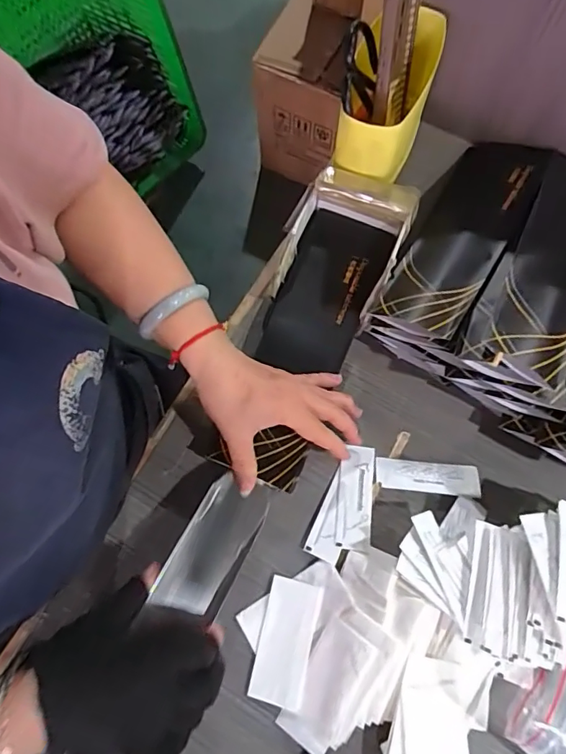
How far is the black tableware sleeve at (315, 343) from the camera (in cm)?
47.9
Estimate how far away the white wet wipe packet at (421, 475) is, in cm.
45.4
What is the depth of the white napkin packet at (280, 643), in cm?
41.4
